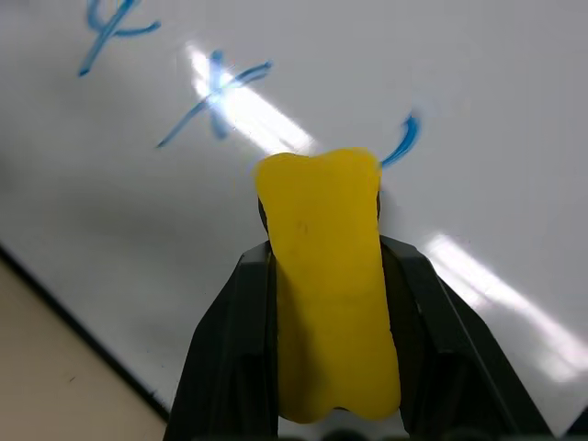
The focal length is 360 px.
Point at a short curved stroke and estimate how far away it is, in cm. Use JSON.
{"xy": [405, 142], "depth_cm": 12.3}
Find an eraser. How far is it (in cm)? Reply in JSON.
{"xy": [330, 277], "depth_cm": 8.3}
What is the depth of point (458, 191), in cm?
12.0
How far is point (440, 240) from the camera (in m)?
0.118
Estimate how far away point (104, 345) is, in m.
0.126
